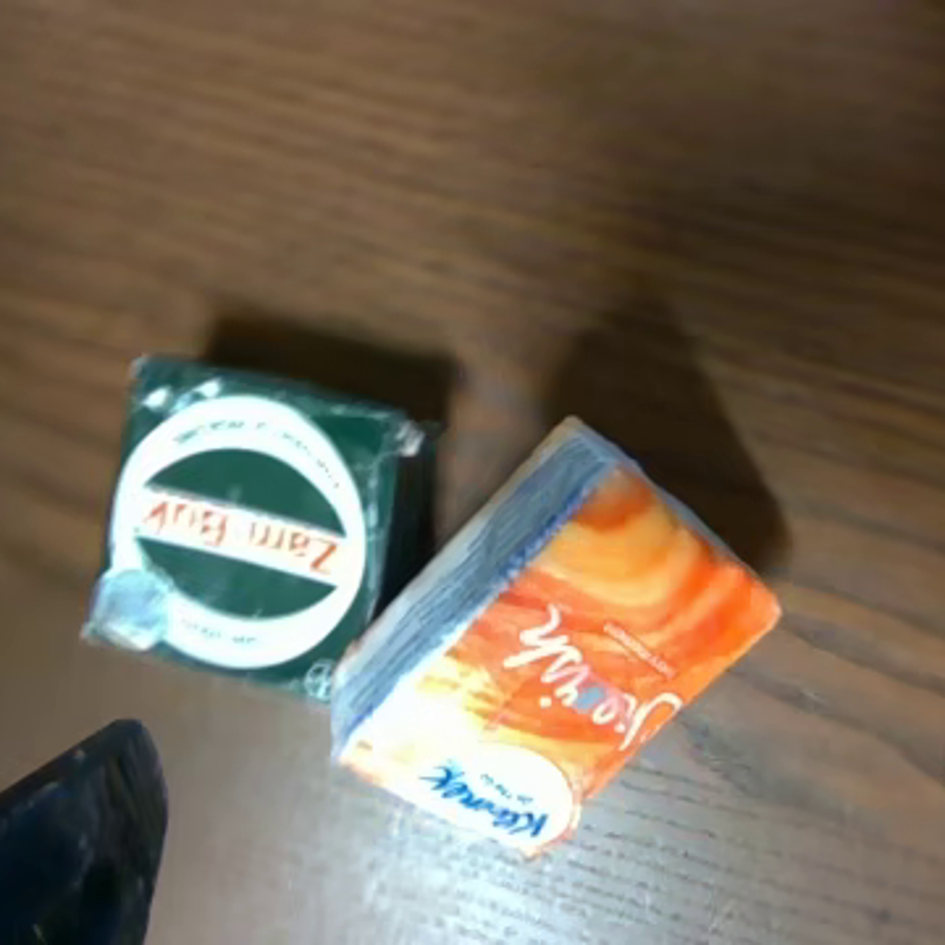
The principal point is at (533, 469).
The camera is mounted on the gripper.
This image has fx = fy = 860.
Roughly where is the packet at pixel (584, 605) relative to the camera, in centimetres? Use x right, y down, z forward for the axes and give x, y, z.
[0.9, 2.3, 14.5]

